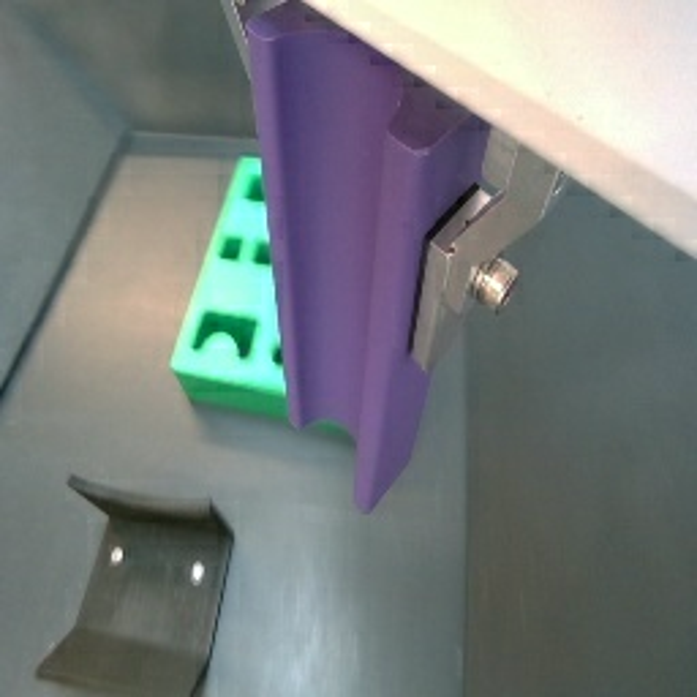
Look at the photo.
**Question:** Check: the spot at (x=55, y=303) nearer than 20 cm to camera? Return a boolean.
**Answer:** False

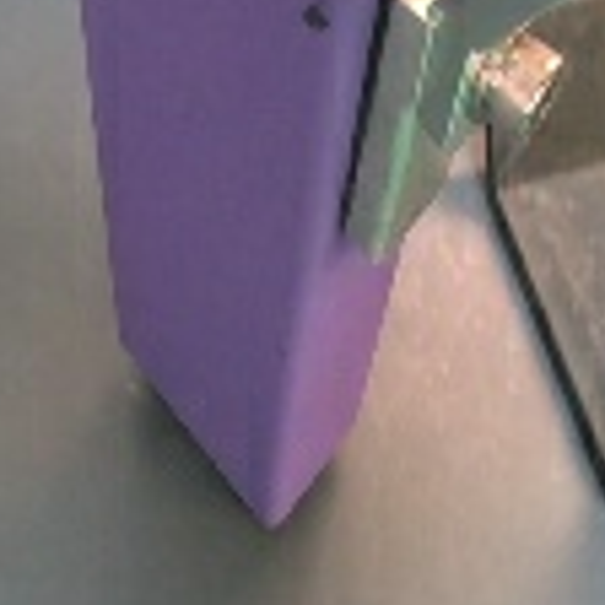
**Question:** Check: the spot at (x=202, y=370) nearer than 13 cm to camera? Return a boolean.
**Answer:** False

